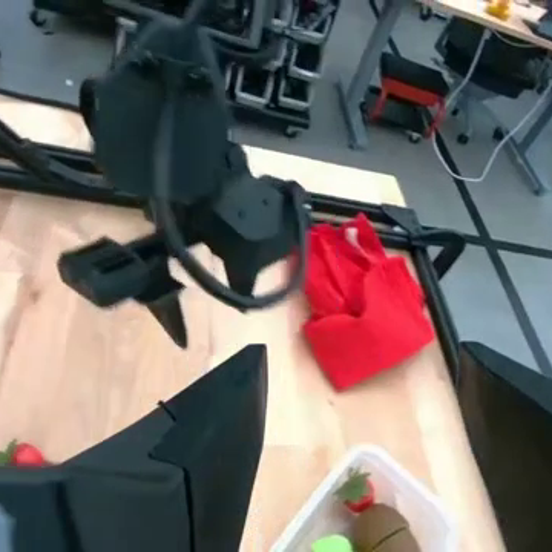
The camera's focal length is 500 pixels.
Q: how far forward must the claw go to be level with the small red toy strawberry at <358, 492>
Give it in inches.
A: Close to 10.5 in.
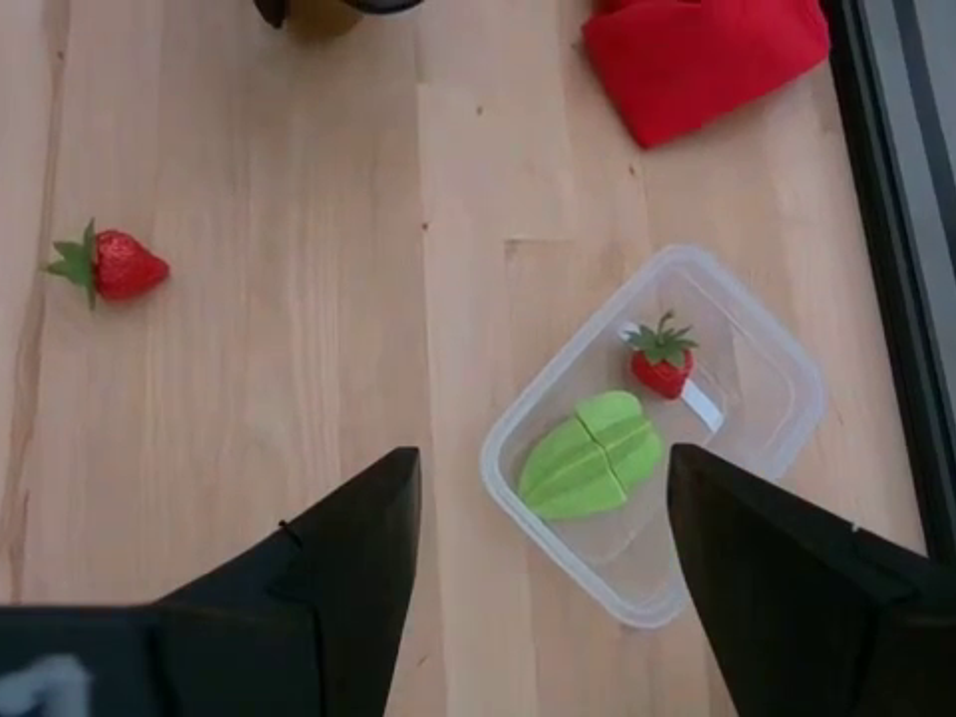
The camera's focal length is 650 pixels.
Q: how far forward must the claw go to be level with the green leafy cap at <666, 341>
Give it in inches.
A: Close to 9.6 in.
